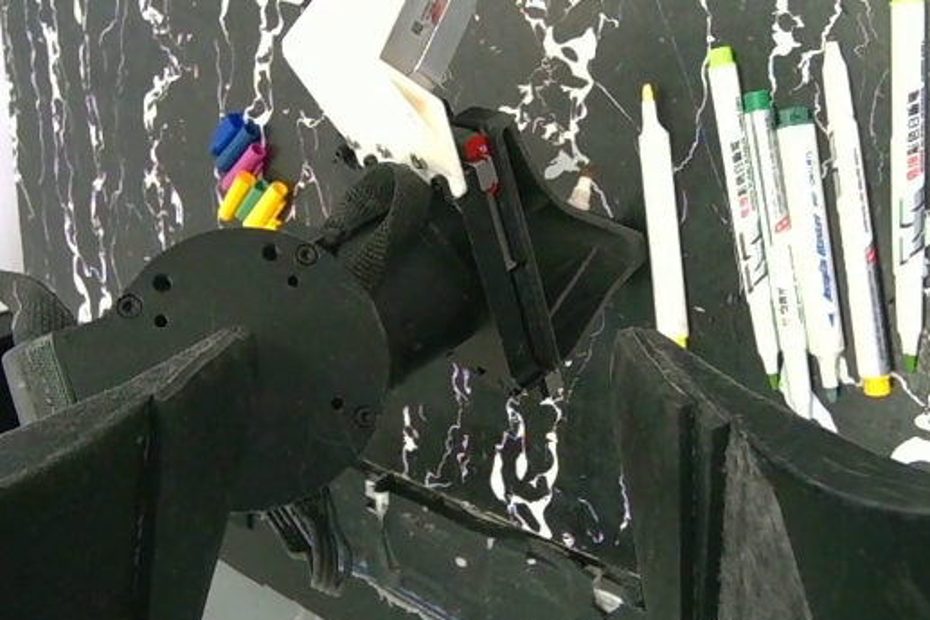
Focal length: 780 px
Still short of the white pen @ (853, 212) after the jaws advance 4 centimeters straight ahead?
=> Yes.
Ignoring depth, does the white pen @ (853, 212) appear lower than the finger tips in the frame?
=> No.
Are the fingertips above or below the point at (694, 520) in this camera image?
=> Above.
